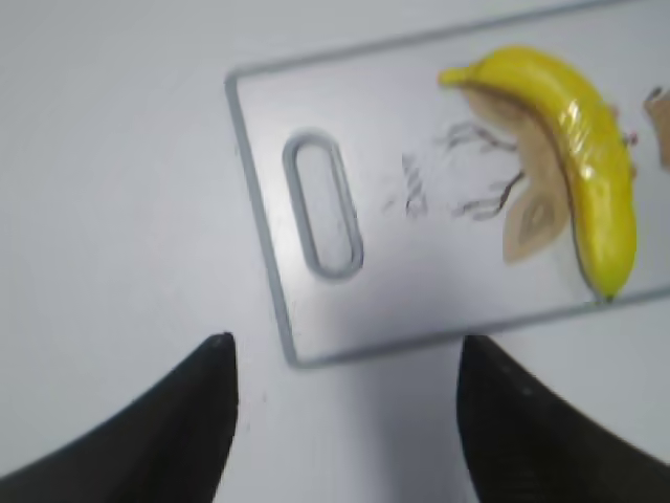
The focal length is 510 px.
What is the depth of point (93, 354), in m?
0.359
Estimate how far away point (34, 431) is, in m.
0.355
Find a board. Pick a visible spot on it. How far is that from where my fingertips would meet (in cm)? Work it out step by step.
Where the fingertips would meet: at (347, 375), depth ≈ 12.0 cm
Board: at (314, 335), depth ≈ 35.0 cm
Ahead = object depth - fingertip depth = 35.0 - 12.0 = 23.0 cm
Right of the fingertips ≈ -1.8 cm
Down from the fingertips ≈ 3.5 cm
Distance = √(ahead² + right² + down²) = √(23.0² + (-1.8)² + 3.5²) = 23.3 cm
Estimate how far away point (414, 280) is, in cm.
35.1
